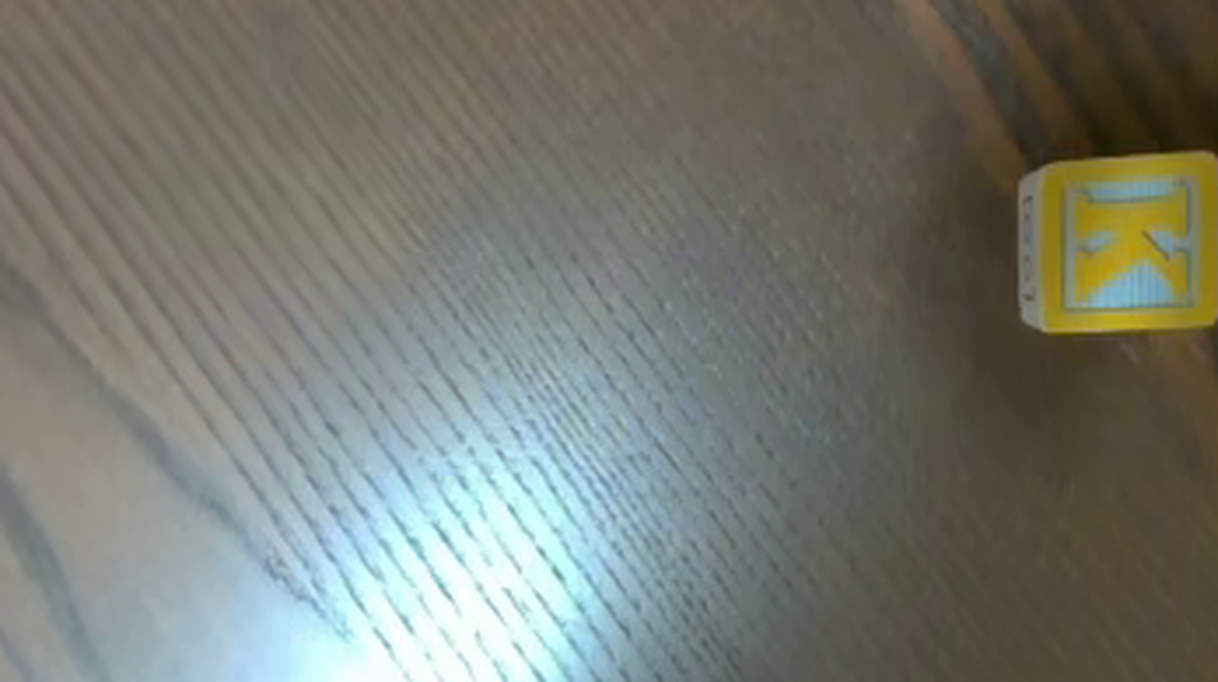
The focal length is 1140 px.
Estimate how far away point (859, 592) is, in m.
0.25
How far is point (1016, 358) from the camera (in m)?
0.23
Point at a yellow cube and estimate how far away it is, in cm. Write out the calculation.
Location: (1111, 211)
Edges: (1020, 241), (1216, 241)
Apparent size = 1216 - 1020 = 196 px
Physical size ≈ 3.2 cm
Depth = focal length × physical size / apparent size = 1140 × 3.2 / 196 = 18.6 cm
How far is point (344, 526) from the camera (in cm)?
27.1
